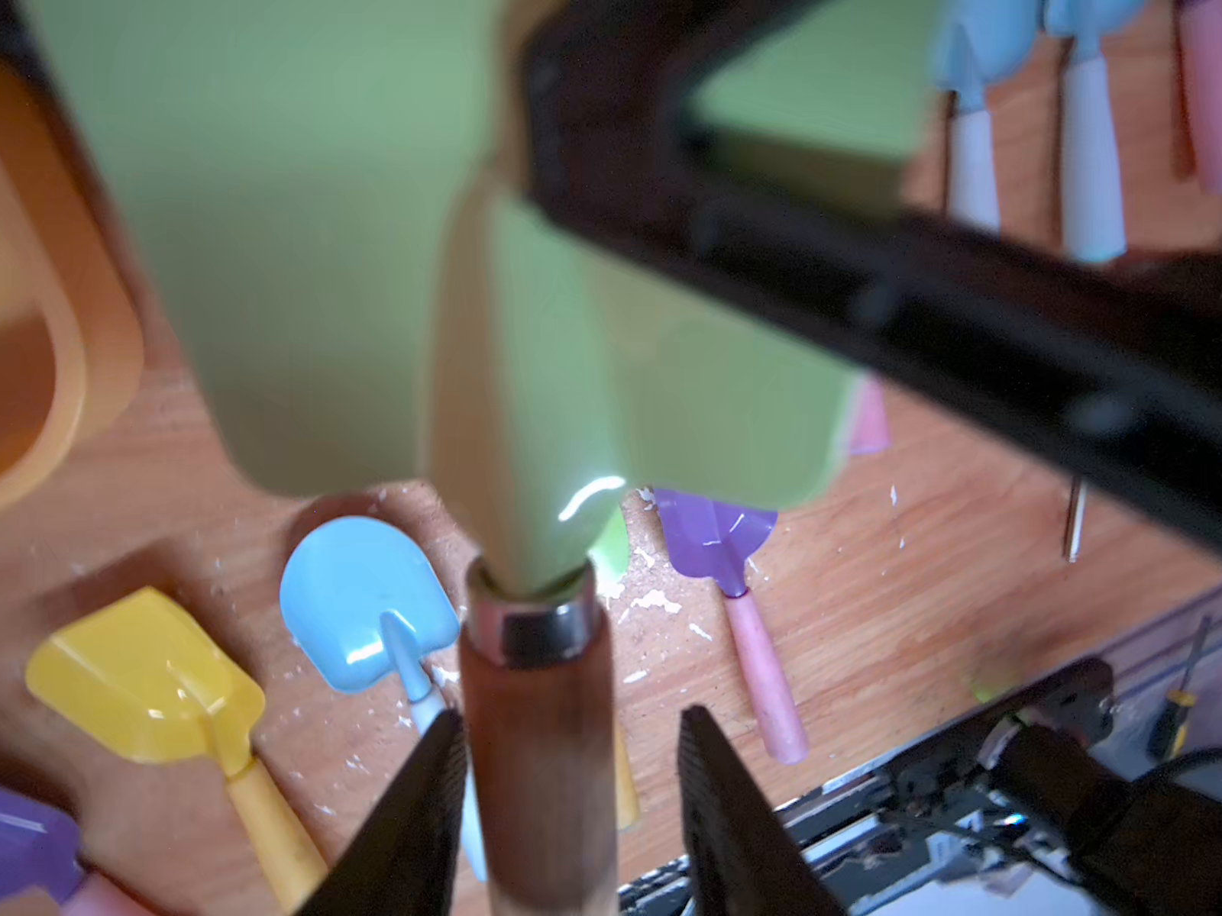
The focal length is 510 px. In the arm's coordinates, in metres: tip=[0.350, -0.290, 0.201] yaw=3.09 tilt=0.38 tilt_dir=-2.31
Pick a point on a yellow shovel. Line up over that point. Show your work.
Yellow shovel: pixel (132, 672)
Going straight down, the gripper lands at: (566, 733)
Gap right in the image ~ -0.161 m
Gap up in the image ~ -0.069 m, ignoring height (the point only appears above the landing spot because of the viewpoint)
Image right, in the arm's axes = (cos(yaw), sin(yaw)) = (cos(3.09), sin(3.09)) = (-0.999, 0.052)
Image up, in the arm's axes = (-sin(yaw), cos(yaw)) = (-0.052, -0.999)
Move = gap right * image right + gap up * image up = -0.161 * (-0.999, 0.052) + (-0.069) * (-0.052, -0.999) = (0.164, 0.061) m
New position = tip + move = (0.350, -0.290) + (0.164, 0.061) = (0.514, -0.229) m
Length of the move = sqrt(0.164**2 + 0.061**2) = 0.175 m
Lined up to begin with (within 0.02 m)? 0.175 >= 0.02, so no
